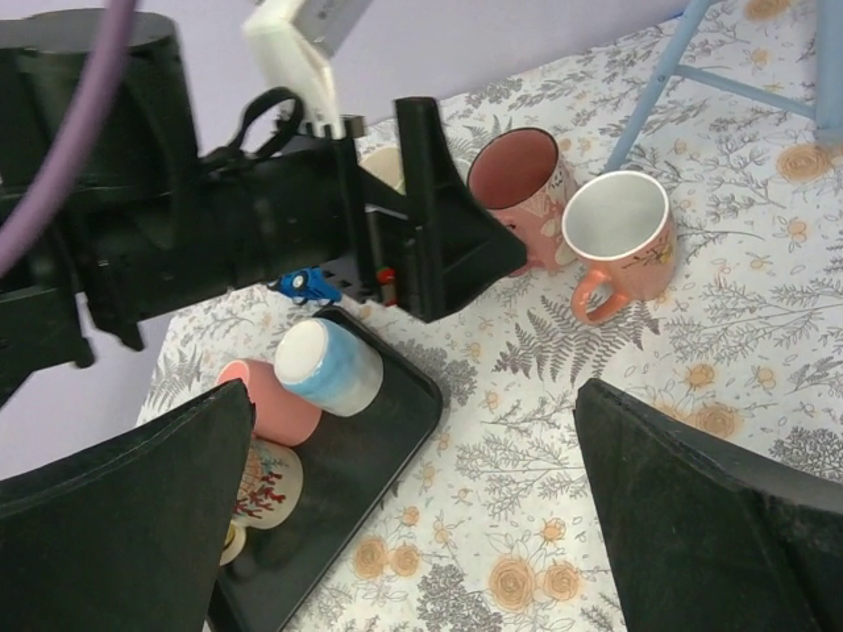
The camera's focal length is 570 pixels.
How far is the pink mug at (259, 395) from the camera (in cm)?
63.9
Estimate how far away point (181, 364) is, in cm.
84.8
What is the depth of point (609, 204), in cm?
48.0
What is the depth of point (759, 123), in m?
0.521
